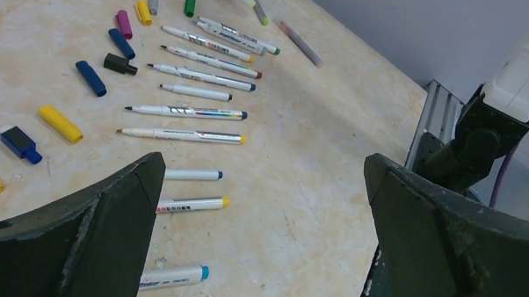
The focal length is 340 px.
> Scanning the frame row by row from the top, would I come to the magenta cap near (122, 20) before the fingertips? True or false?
True.
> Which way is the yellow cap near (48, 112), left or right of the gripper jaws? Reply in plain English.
Relative to my fingers, the yellow cap near (48, 112) is on my left.
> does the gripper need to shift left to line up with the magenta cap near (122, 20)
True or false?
true
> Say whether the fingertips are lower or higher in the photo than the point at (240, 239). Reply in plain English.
In the photo, the fingertips appear higher than the point at (240, 239).
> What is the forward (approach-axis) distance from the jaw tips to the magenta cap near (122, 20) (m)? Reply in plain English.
The axial distance from the jaws to the magenta cap near (122, 20) is 0.271 m.
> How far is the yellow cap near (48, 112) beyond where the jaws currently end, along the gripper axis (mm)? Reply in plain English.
The along-axis distance from the fingertips to the yellow cap near (48, 112) works out to 111 mm.
